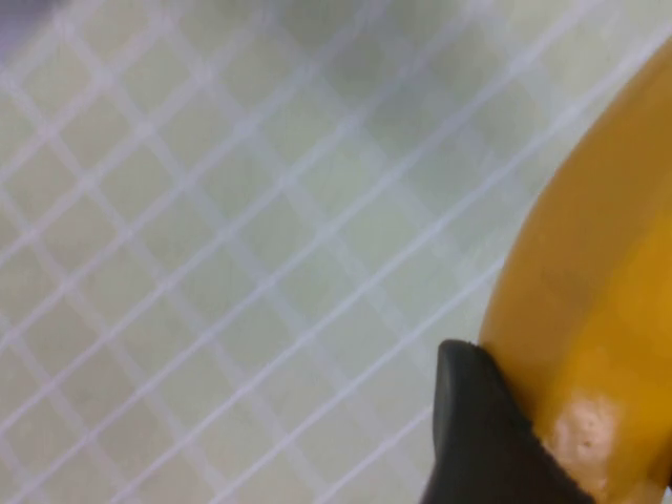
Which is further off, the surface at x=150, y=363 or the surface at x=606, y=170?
surface at x=150, y=363
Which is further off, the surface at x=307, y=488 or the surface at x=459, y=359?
surface at x=307, y=488
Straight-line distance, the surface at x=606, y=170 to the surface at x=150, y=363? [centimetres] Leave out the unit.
37.1
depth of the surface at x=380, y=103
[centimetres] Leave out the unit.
39.8
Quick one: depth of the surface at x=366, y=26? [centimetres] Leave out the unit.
39.9
